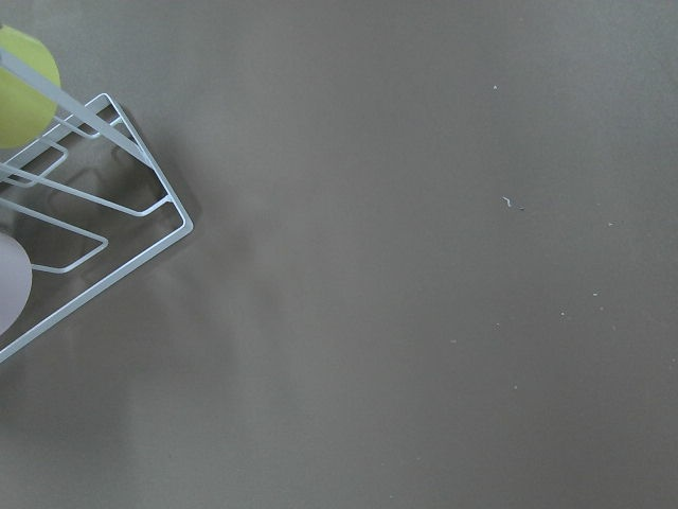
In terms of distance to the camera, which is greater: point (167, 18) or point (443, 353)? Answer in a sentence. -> That would be point (167, 18).
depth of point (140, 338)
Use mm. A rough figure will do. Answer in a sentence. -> Its depth is about 362 millimeters.
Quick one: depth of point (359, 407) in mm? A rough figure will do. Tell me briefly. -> Depth: 337 millimeters.
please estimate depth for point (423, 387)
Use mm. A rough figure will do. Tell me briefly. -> 334 millimeters from the camera.
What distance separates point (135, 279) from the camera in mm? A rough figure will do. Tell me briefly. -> Estimated at 370 millimeters.
